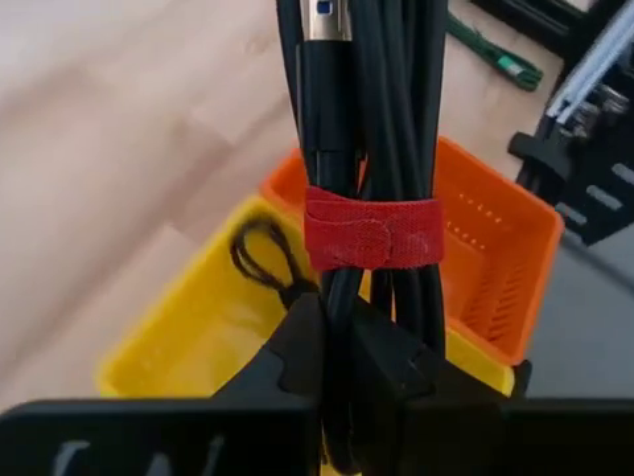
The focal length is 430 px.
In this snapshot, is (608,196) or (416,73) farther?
(608,196)

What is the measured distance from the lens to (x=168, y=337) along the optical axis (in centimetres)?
19.9

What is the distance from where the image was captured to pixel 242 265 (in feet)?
0.704

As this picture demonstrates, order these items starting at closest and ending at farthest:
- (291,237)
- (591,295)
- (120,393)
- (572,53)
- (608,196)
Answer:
(120,393) < (291,237) < (572,53) < (608,196) < (591,295)

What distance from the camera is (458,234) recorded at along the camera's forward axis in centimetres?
31.1

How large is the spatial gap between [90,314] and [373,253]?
0.669 feet

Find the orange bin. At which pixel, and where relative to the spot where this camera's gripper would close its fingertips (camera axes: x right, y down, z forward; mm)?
(502, 251), offset (120, -11, 184)

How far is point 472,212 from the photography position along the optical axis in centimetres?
29.5

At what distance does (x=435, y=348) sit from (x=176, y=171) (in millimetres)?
239

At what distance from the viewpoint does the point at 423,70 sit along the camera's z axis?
0.305 feet

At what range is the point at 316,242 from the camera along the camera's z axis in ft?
0.302

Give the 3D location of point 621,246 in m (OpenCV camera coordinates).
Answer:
(1.077, 0.031, 1.564)

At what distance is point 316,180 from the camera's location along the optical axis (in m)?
0.092

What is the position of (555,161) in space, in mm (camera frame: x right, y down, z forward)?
(212, -68, 392)

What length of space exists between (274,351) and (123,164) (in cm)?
25.1

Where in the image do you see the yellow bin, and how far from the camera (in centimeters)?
(178, 332), 20.6 centimeters

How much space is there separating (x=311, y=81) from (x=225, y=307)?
18.0cm

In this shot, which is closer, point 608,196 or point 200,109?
point 200,109

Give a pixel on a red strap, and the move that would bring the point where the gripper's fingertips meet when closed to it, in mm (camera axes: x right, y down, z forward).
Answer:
[373,230], offset (7, -22, -21)

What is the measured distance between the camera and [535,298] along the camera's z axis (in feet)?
0.757
